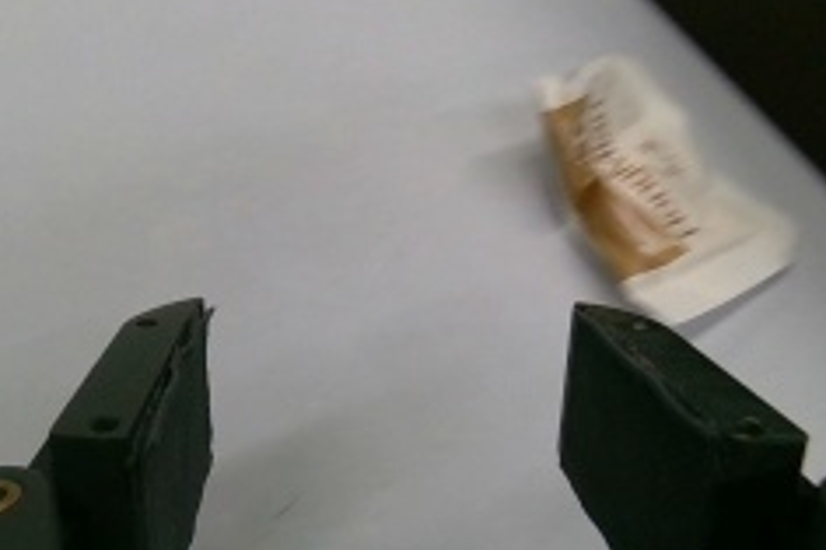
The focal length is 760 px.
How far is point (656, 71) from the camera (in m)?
0.186
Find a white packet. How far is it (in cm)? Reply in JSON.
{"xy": [691, 239], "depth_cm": 15.6}
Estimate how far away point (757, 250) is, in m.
0.162
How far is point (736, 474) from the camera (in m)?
0.067
